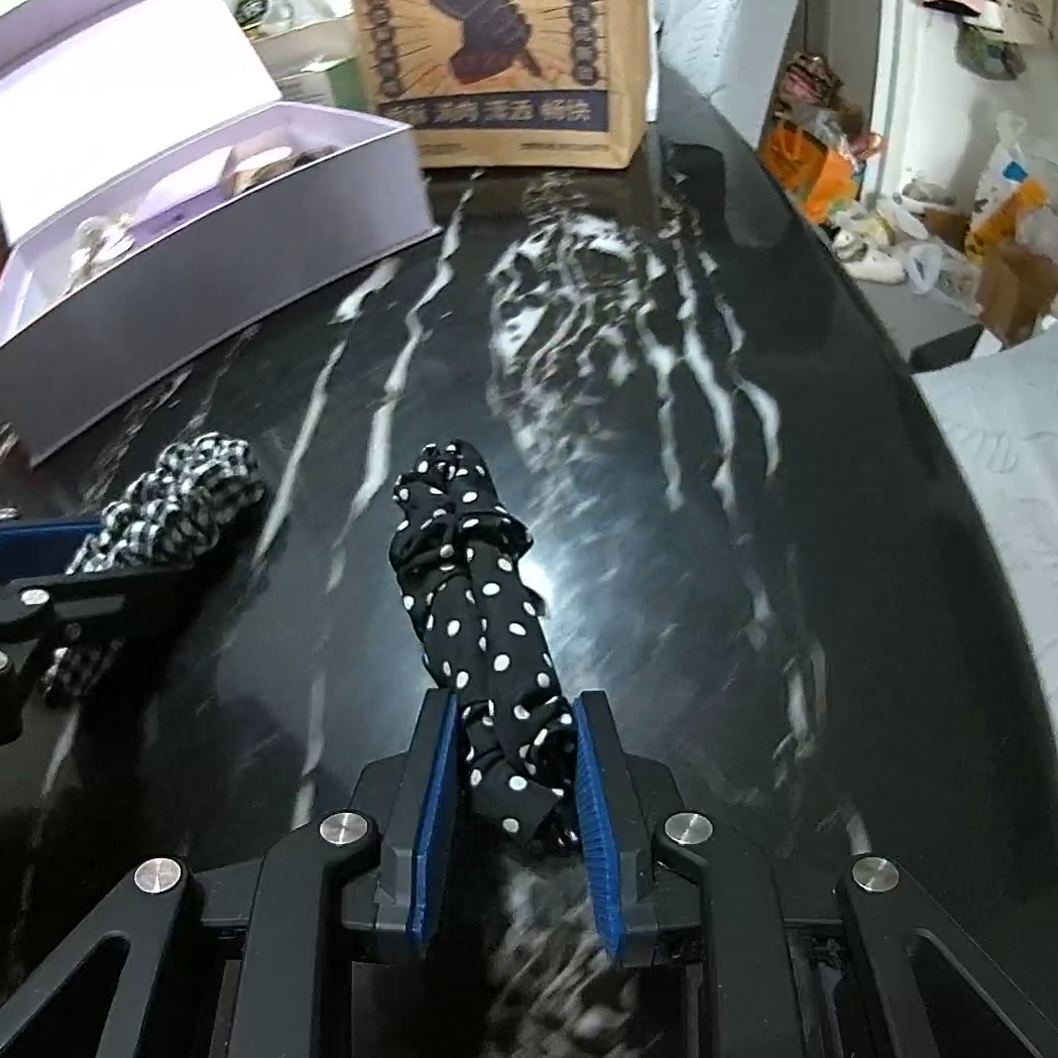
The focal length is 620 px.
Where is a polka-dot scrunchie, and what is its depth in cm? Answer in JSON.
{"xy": [458, 545], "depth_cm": 12.9}
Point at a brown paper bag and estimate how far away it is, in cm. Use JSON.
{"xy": [531, 39], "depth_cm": 24.7}
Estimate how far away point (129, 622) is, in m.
0.14
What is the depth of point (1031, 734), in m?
0.11
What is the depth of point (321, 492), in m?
0.18
